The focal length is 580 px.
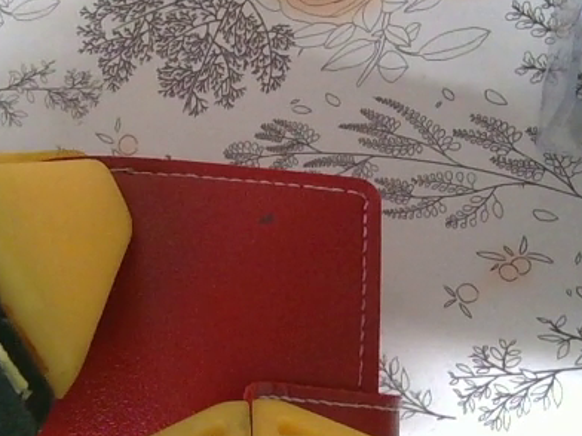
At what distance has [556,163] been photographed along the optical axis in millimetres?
170

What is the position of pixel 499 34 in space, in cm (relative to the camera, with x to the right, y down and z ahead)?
(6.1, -5.4, 17.5)

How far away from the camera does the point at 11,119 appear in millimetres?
209

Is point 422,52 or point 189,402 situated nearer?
point 189,402

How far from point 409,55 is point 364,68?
0.046 ft

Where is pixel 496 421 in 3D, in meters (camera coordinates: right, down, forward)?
(0.058, 0.057, 0.168)

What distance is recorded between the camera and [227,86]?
19.2 cm

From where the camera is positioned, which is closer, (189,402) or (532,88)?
(189,402)

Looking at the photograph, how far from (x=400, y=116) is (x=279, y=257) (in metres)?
0.092

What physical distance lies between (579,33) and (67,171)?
5.91 inches

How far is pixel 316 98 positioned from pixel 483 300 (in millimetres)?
79

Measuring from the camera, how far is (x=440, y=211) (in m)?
0.175

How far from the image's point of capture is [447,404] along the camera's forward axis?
17.1 centimetres

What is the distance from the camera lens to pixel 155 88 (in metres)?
0.197

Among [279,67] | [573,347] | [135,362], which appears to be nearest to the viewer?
[135,362]

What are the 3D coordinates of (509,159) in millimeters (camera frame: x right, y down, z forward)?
(63, -17, 172)

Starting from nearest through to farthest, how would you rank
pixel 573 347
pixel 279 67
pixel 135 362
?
1. pixel 135 362
2. pixel 573 347
3. pixel 279 67

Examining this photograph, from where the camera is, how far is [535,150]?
0.562 ft

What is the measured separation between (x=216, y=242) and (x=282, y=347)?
0.022 m

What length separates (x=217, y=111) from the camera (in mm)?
192

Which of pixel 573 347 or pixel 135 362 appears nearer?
pixel 135 362

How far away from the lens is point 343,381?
10.4 centimetres

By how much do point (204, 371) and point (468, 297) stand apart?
9.7cm
